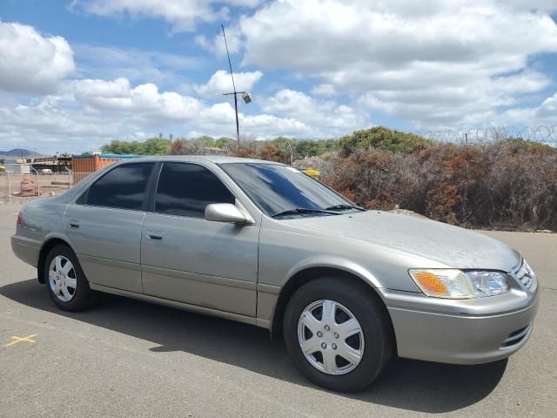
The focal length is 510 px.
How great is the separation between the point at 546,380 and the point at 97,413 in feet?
10.2

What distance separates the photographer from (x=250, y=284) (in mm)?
3885

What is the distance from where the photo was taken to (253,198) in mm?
4160

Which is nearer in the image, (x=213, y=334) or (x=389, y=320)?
(x=389, y=320)

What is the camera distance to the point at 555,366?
3.99 meters

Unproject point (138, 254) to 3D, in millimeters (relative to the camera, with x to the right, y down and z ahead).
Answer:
(-1241, 406, 4559)

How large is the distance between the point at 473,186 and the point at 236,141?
14031mm

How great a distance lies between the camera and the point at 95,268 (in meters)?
4.93

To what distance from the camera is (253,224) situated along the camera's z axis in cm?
395

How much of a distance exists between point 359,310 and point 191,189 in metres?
1.92

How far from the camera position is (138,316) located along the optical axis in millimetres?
5215

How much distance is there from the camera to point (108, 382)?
3617 millimetres

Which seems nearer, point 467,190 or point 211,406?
point 211,406

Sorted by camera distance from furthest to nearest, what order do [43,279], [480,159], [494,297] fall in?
[480,159]
[43,279]
[494,297]

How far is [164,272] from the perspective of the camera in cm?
438

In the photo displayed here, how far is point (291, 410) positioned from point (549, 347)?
250cm

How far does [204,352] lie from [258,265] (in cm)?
99

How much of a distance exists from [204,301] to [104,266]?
1255mm

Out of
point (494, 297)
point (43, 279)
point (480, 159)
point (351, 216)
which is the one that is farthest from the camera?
point (480, 159)

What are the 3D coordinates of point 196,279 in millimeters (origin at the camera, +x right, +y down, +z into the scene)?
(-669, 570, 4176)

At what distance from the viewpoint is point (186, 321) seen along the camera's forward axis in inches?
199

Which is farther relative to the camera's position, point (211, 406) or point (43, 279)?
point (43, 279)

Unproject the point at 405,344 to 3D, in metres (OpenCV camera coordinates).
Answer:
(0.82, 0.87, 3.31)
